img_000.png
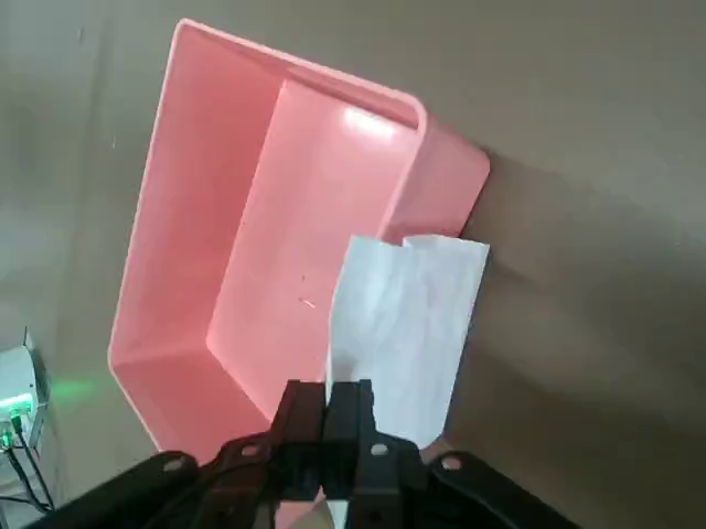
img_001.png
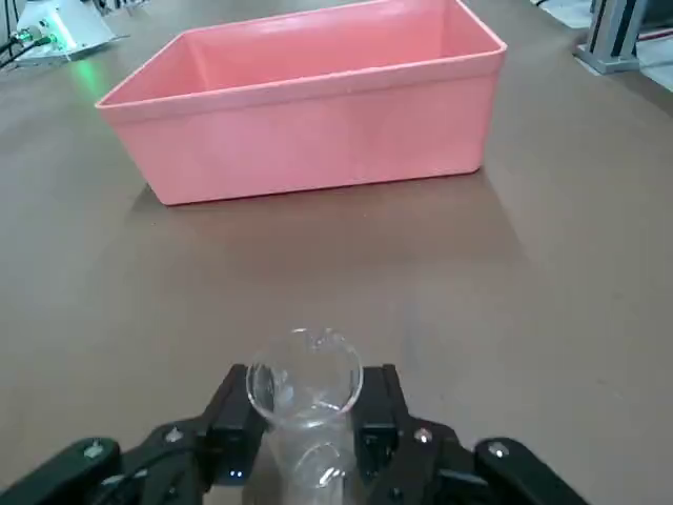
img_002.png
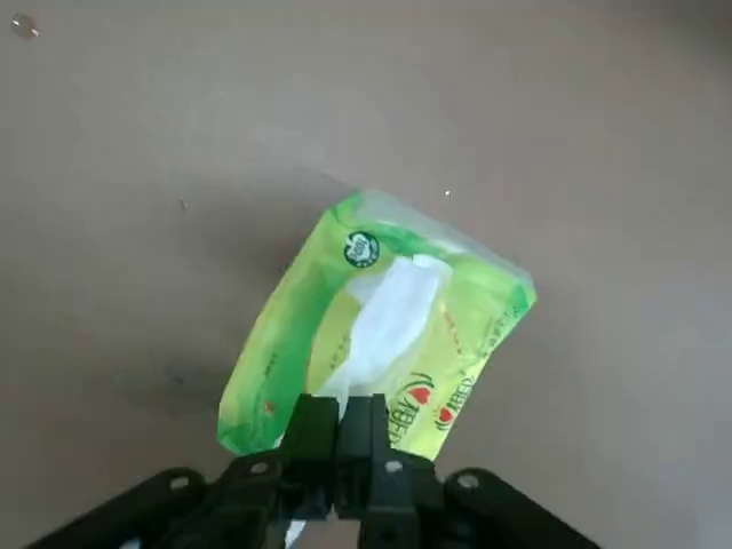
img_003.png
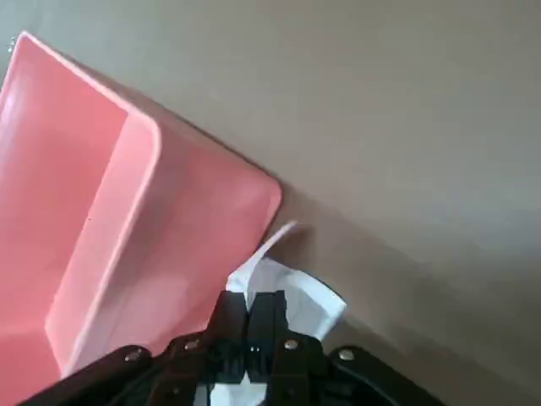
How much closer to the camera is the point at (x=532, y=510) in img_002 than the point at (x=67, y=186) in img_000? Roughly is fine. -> 67cm
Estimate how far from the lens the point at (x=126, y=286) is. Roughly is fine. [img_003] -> 15cm
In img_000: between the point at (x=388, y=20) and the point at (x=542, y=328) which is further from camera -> the point at (x=388, y=20)
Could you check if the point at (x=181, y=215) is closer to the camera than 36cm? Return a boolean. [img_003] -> true
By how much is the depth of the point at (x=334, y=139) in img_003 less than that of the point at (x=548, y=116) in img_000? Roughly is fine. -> 5cm
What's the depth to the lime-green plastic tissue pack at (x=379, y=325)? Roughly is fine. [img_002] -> 16cm
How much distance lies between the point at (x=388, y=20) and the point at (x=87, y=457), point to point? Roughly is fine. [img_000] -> 82cm
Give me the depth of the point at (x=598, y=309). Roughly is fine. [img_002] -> 25cm
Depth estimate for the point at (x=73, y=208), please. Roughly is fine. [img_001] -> 41cm
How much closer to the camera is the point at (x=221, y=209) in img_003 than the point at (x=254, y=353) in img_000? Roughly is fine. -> 26cm
